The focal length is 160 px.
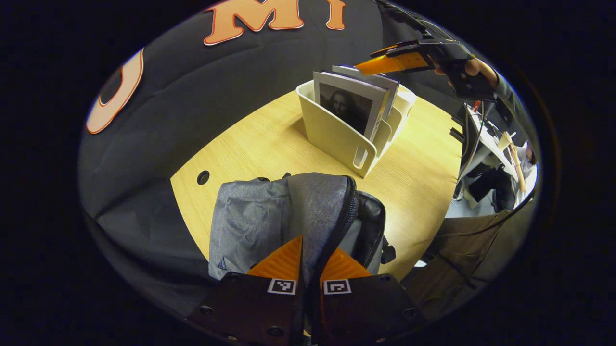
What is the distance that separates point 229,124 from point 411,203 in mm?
689

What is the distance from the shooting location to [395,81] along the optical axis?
218mm

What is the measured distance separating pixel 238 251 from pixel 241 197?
0.146m

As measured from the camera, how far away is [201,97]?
1.124 ft

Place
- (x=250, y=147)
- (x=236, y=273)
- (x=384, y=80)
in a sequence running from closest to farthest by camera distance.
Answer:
(x=236, y=273)
(x=384, y=80)
(x=250, y=147)

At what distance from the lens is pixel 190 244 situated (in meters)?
0.518

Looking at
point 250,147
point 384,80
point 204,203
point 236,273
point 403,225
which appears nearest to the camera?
point 236,273

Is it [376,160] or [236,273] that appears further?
[376,160]

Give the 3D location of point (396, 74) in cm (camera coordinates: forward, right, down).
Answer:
(63.1, 56.4, -73.2)

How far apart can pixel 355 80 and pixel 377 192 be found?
29.4 centimetres

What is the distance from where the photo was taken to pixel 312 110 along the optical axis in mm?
315

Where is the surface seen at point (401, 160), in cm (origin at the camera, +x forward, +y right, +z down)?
(39.5, 28.0, -5.4)

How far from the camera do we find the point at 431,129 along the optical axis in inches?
17.75

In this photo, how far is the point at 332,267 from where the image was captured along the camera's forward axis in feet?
0.283

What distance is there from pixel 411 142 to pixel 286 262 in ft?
1.765

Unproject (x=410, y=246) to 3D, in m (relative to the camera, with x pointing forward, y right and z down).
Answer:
(0.274, 0.249, 0.191)

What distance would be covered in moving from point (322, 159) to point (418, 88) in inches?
42.61

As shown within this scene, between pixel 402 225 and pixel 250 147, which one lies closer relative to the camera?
pixel 402 225

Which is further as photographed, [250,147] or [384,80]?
[250,147]

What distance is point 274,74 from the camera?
0.469 meters

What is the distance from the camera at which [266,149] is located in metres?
0.461

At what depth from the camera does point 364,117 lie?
264mm

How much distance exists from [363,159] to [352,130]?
0.312 ft
